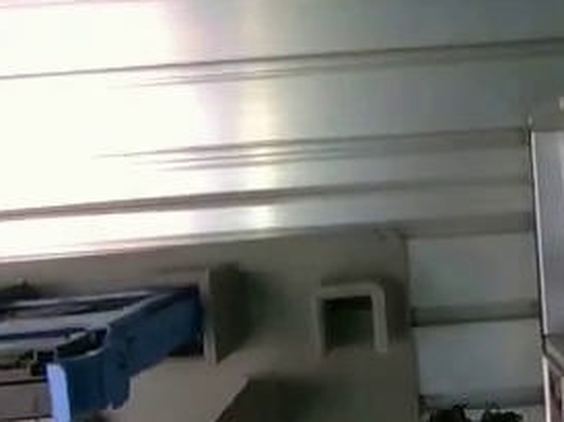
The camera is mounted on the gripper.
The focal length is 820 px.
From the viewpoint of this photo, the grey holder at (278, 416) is 368 mm away.
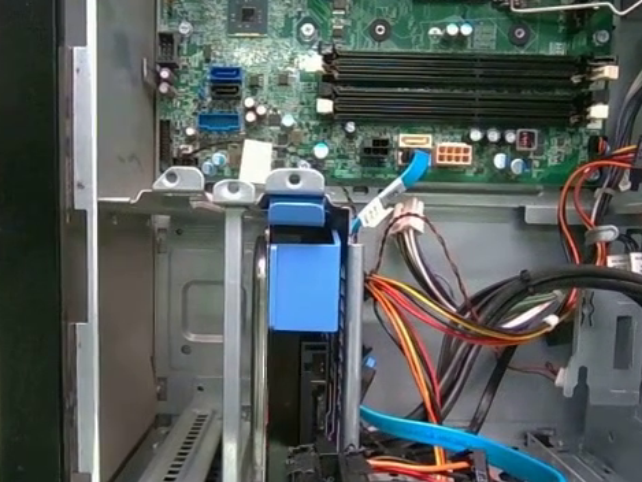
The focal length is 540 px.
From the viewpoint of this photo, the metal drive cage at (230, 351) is 164 mm away.
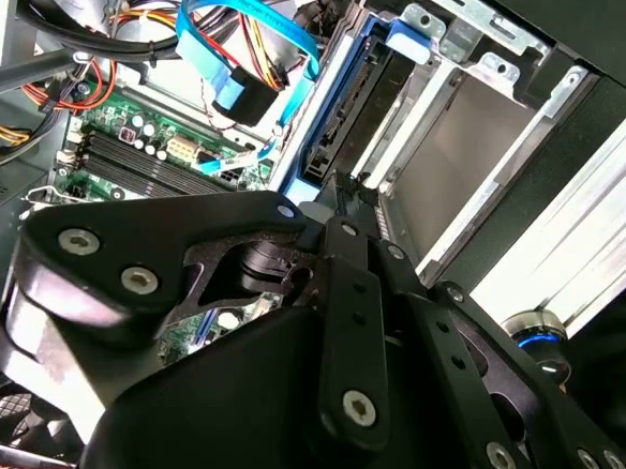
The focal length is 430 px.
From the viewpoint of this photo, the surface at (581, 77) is 154 mm away.
